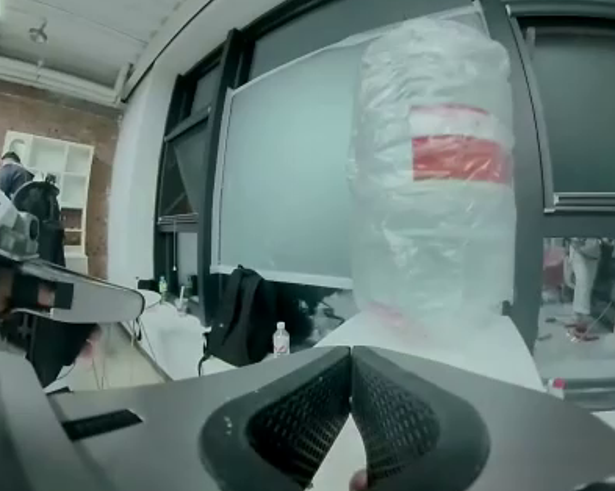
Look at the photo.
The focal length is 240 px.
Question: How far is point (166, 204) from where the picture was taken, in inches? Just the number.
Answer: 82.9

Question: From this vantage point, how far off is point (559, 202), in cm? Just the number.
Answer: 45.8

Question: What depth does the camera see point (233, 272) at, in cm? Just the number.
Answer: 124.8

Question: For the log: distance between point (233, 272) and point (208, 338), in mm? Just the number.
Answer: 373

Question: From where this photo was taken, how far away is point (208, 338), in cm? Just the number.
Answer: 120.4

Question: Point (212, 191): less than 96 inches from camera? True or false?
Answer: true

